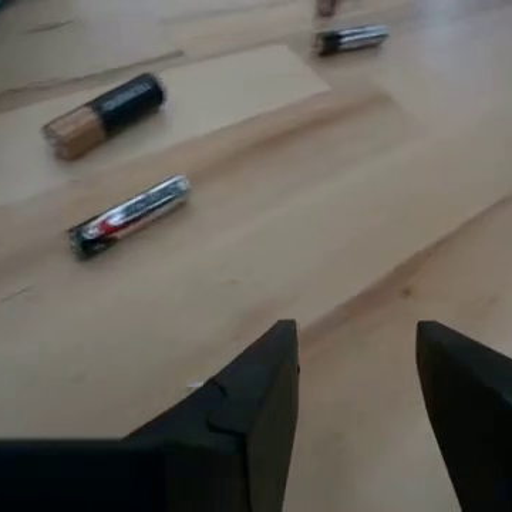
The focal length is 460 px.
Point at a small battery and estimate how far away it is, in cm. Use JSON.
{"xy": [334, 41], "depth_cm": 23.7}
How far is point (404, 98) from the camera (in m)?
0.235
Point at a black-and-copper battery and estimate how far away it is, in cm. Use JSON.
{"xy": [78, 130], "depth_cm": 16.8}
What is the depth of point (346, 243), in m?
0.178
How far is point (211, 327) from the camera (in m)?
0.149
